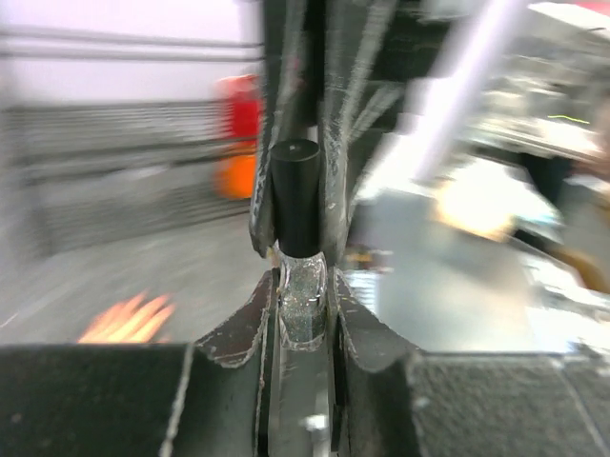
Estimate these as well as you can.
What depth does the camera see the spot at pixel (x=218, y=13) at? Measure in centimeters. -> About 69.7 centimeters.
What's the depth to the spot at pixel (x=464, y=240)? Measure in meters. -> About 0.804 meters.
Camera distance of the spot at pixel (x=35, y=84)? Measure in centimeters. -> About 81.7 centimeters.
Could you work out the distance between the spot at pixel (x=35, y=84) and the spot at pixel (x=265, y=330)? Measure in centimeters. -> About 100.1 centimeters.
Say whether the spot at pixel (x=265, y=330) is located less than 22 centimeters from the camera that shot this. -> Yes.
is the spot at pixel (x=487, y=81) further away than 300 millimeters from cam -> Yes.
